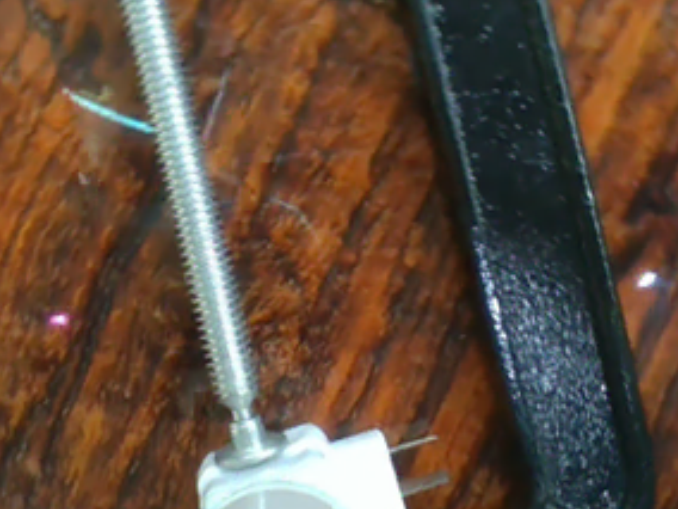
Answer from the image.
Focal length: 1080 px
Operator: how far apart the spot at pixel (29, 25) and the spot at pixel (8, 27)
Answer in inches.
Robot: Around 0.3 inches
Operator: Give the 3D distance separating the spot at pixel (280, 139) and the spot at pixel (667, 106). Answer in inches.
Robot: Around 5.0 inches
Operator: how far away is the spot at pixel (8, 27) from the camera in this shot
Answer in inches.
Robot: Around 13.5 inches
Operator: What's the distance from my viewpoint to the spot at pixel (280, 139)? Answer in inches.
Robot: Around 13.9 inches
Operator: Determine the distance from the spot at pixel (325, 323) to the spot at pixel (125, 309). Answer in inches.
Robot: Around 2.6 inches
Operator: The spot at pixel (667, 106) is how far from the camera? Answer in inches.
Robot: Around 14.2 inches
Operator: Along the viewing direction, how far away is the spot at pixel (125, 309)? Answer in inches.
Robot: Around 13.9 inches
